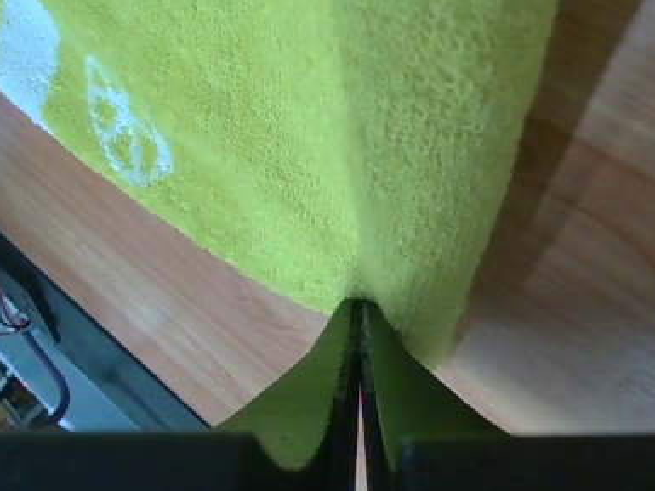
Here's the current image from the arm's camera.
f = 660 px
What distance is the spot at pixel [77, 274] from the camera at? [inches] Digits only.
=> 13.5
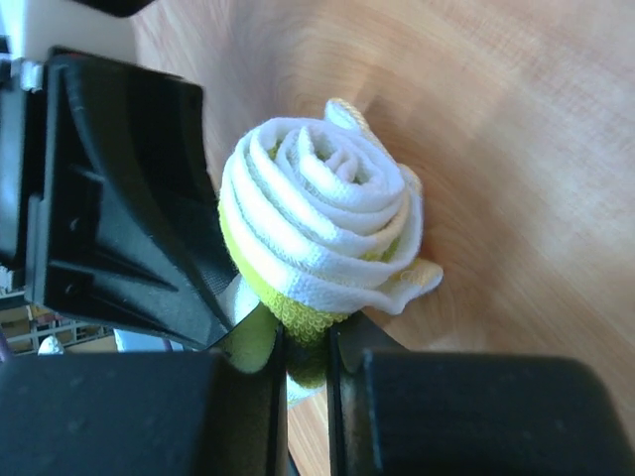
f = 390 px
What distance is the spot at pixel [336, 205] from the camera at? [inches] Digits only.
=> 3.7
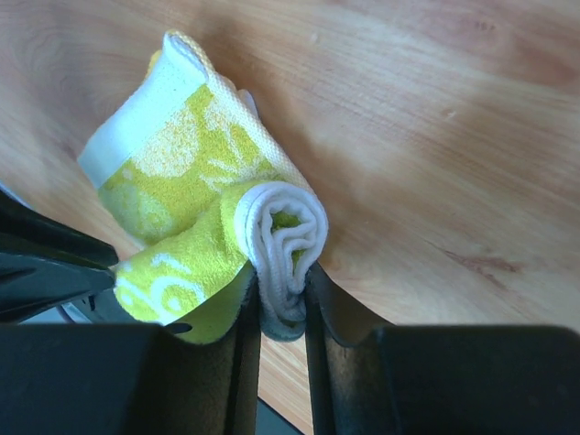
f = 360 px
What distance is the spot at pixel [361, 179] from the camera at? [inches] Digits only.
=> 5.1
